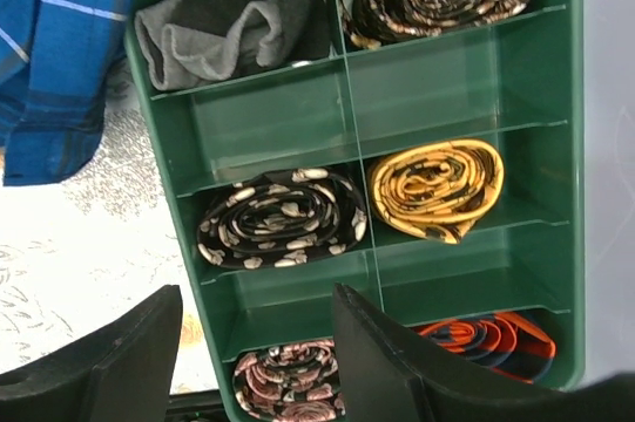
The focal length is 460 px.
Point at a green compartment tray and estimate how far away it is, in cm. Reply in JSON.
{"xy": [500, 83], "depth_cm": 31.5}
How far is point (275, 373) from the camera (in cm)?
35.9
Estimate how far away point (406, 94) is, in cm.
32.4
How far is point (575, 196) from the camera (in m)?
0.257
